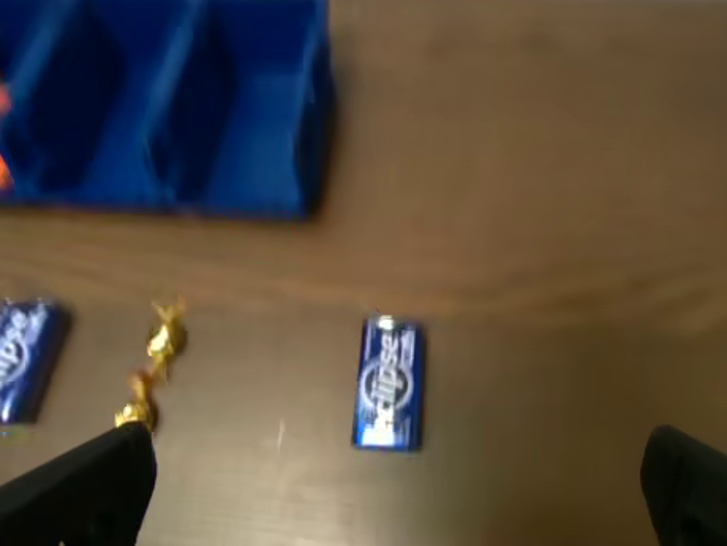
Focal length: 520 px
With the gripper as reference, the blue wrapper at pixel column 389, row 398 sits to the left.
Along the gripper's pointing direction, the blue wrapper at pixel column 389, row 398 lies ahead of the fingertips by 6.3 inches.
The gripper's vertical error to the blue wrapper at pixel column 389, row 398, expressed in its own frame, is 5.5 inches down.
